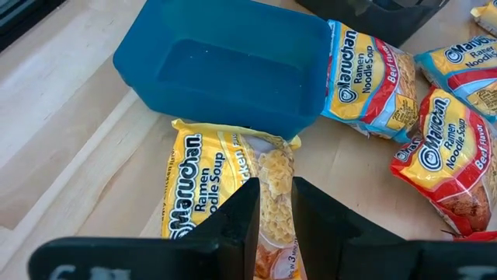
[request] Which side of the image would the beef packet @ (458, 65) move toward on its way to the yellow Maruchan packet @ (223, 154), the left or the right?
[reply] Left
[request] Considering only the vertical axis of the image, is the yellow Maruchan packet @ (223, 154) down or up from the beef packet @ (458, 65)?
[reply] Down
